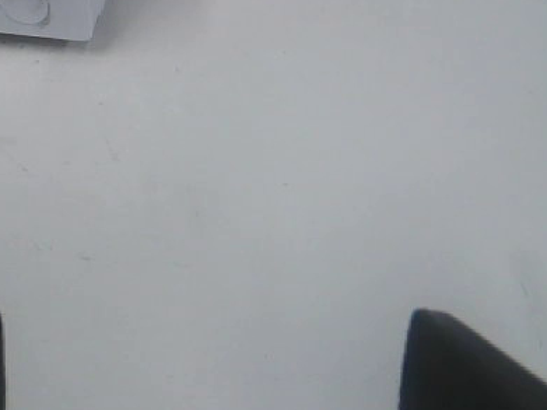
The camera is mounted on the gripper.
<question>Determine the distance from the point at (x=354, y=48) to the point at (x=112, y=151). Give it in mm.</question>
<answer>221 mm</answer>
<question>Which sits further from the lens, the point at (x=112, y=151) or the point at (x=487, y=371)?</question>
<answer>The point at (x=112, y=151)</answer>
<question>How far does the camera sit from the point at (x=452, y=273)? Give it in mm.</question>
<answer>443 mm</answer>
<question>does the point at (x=176, y=60) exceed 1000 mm in distance from the camera
Reply YES or NO.</question>
<answer>NO</answer>
<question>Estimate the real-world distance between the point at (x=322, y=16) and the point at (x=176, y=60). Give it in mm.</question>
<answer>138 mm</answer>
